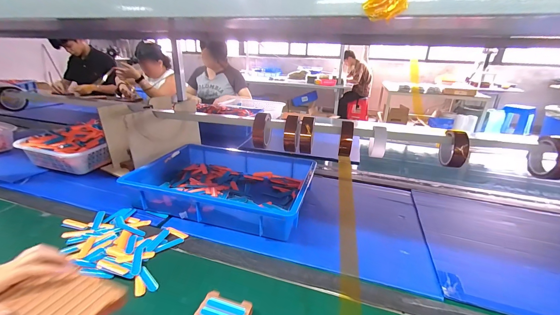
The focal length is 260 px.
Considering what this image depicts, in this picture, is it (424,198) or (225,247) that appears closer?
(225,247)

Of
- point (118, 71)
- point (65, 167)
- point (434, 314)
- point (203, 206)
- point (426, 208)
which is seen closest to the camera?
point (434, 314)

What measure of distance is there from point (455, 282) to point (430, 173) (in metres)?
0.547

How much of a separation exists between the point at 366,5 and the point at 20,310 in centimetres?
55.3

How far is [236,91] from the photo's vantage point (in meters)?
1.948

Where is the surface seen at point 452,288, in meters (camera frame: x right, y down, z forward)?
(0.297, 0.225, 0.443)

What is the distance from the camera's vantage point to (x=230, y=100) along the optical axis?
1716mm

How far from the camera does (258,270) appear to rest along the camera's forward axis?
46.9cm

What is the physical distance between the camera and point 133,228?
21.76 inches

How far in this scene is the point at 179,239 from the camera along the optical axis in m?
0.533

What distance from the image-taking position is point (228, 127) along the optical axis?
1.030m

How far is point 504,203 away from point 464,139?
28.5 cm

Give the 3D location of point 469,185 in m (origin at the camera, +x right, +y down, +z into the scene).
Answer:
(0.611, 0.091, 0.831)

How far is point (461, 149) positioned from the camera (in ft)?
2.002

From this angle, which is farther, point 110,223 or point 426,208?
point 426,208

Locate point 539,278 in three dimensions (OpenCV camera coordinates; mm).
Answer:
(506, 237, 503)

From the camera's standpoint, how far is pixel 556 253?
547 mm

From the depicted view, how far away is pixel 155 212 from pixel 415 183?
755 millimetres

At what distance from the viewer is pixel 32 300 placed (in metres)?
0.318

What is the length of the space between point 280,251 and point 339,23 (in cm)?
230.2

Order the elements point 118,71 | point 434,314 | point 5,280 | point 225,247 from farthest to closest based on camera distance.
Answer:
1. point 118,71
2. point 225,247
3. point 434,314
4. point 5,280

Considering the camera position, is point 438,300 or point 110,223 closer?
point 438,300

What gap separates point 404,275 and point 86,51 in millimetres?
2618
